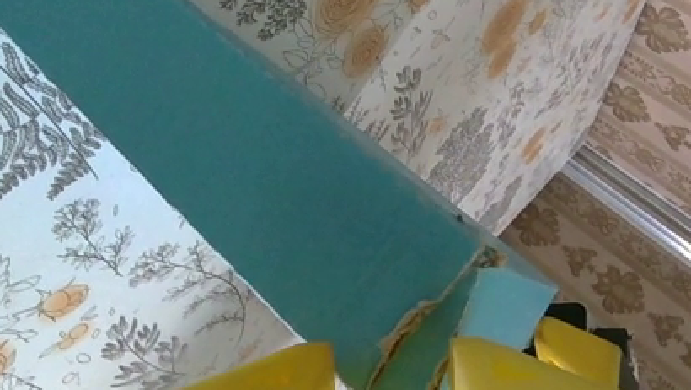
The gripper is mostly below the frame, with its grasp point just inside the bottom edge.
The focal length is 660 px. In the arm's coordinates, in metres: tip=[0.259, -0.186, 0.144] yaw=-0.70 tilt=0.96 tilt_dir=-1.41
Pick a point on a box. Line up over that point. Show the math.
Box: pixel (223, 130)
Where the gripper would land: (257, 246)
Offset right in the picture ≈ 0.010 m, after correcting for the viewing angle (in raw pixels, the point is left of the landing spot)
Offset up in the picture ≈ 0.004 m
Picture right, in the arm's axes = (cos(yaw), sin(yaw)) = (cos(-0.70), sin(-0.70)) = (0.765, -0.644)
Picture up, in the arm's axes = (-sin(yaw), cos(yaw)) = (0.644, 0.765)
Move = offset right × picture right + offset up × picture up = 0.010 × (0.765, -0.644) + 0.004 × (0.644, 0.765) = (0.010, -0.003) m
Goal = tip + move = (0.259, -0.186) + (0.010, -0.003) = (0.269, -0.189) m
Length of the move = √(0.010² + (-0.003)²) = 0.010 m
Already lined up (within 0.02 m)? 0.010 < 0.02, so yes
